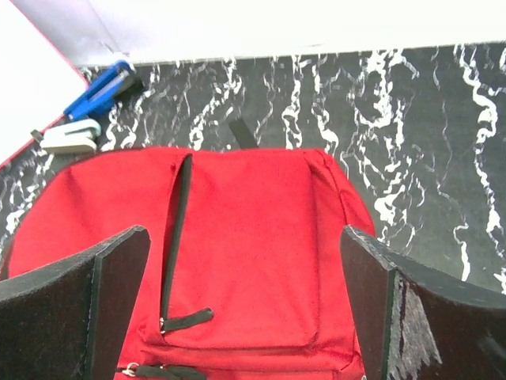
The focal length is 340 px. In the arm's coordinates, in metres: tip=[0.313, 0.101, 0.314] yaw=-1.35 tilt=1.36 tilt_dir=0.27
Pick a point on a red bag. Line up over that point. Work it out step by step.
Red bag: pixel (244, 213)
Going straight down, the gripper lands at: (301, 306)
Error right in the image: about -0.059 m
Error up in the image: about 0.108 m
Image right, in the arm's axes = (cos(yaw), sin(yaw)) = (cos(-1.35), sin(-1.35)) = (0.219, -0.976)
Image up, in the arm's axes = (-sin(yaw), cos(yaw)) = (0.976, 0.219)
Move = error right * image right + error up * image up = -0.059 * (0.219, -0.976) + 0.108 * (0.976, 0.219) = (0.092, 0.081) m
New position = tip + move = (0.313, 0.101) + (0.092, 0.081) = (0.405, 0.182) m
Length of the move = sqrt(0.092^2 + 0.081^2) = 0.123 m
Lined up before moving (within 0.02 m)? 0.123 >= 0.02, so no
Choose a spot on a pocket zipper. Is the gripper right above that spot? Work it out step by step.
Pocket zipper: pixel (170, 324)
Going straight down, the gripper lands at: (301, 306)
Error right in the image: about -0.121 m
Error up in the image: about -0.013 m
Image right, in the arm's axes = (cos(yaw), sin(yaw)) = (cos(-1.35), sin(-1.35)) = (0.219, -0.976)
Image up, in the arm's axes = (-sin(yaw), cos(yaw)) = (0.976, 0.219)
Move = error right * image right + error up * image up = -0.121 * (0.219, -0.976) + (-0.013) * (0.976, 0.219) = (-0.039, 0.115) m
New position = tip + move = (0.313, 0.101) + (-0.039, 0.115) = (0.274, 0.216) m
Length of the move = sqrt((-0.039)^2 + 0.115^2) = 0.121 m
Lined up (within 0.02 m)? 0.121 >= 0.02, so no
